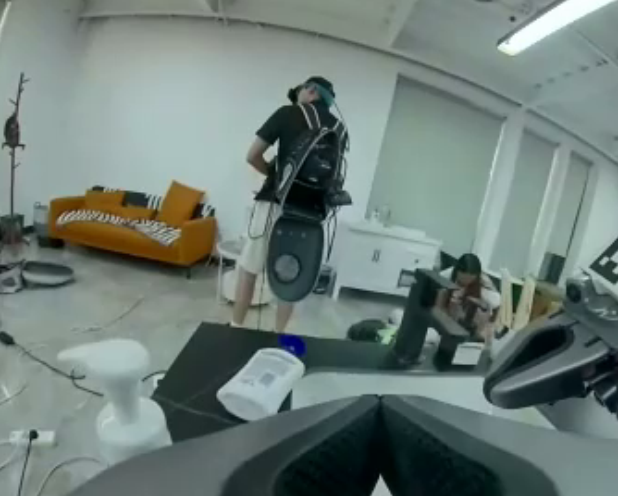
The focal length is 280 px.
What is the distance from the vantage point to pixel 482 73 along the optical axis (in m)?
2.578

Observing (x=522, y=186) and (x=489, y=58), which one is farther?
(x=522, y=186)

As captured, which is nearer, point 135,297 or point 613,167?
point 135,297

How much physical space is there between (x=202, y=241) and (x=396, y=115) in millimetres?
2560

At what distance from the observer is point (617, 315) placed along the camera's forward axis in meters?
0.125

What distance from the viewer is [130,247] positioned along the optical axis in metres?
2.590

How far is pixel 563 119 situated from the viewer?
2583 millimetres

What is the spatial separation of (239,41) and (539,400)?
3.769 meters

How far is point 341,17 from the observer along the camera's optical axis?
2582 millimetres

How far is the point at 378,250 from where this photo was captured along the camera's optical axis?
9.131 feet

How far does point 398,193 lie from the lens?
316.6cm

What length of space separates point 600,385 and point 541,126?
4257 mm

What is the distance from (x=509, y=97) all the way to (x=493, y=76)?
0.333 metres

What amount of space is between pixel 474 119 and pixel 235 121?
9.411ft

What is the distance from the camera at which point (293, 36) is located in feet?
9.207

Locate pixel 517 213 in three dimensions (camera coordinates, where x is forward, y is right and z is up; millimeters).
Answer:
(3162, 2829, 512)

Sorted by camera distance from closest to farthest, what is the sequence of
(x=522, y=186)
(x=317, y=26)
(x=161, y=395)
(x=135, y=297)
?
(x=161, y=395), (x=135, y=297), (x=317, y=26), (x=522, y=186)

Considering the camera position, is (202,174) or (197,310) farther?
(202,174)

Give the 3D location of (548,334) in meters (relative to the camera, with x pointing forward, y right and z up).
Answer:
(0.188, 0.213, -0.079)

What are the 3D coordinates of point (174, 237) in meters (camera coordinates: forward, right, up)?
(2.646, -1.279, 0.101)

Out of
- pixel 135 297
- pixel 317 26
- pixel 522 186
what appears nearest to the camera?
pixel 135 297

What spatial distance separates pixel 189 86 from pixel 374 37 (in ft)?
6.912

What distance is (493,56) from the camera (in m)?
2.280
